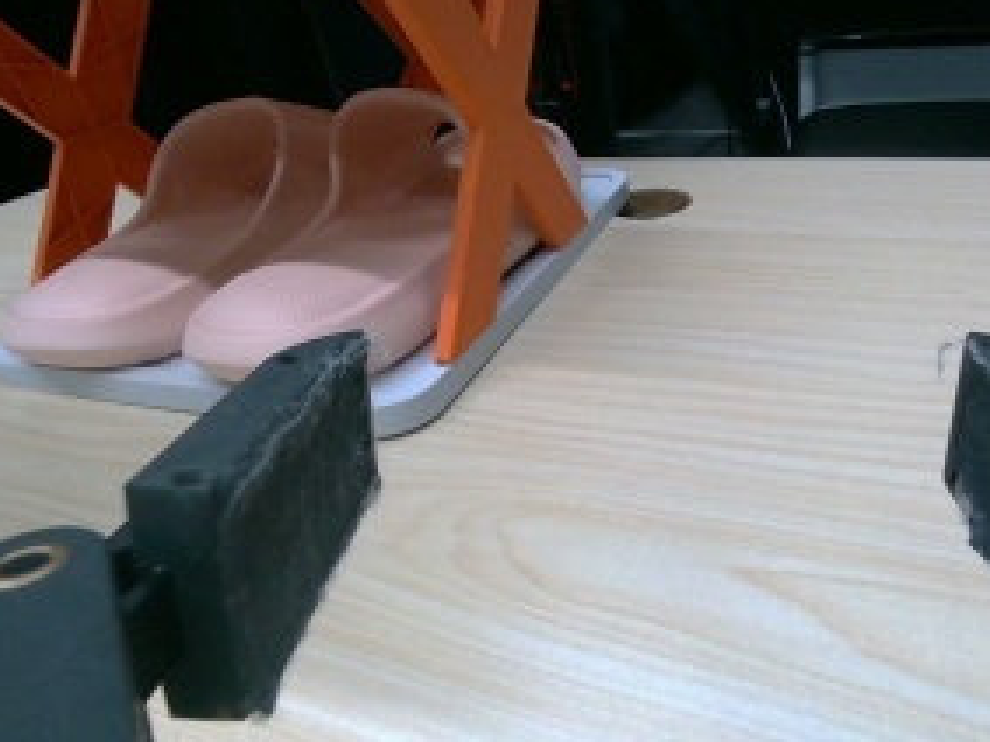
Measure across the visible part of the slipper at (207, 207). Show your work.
True size ≈ 17.1 cm
Edge pixels: (46, 362), (312, 108)
Size in pixels = √((312 - 46)² + (362 - 108)²) = 368 px
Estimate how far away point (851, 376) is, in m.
0.27
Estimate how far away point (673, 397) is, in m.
0.27
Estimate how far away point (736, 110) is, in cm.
227.7
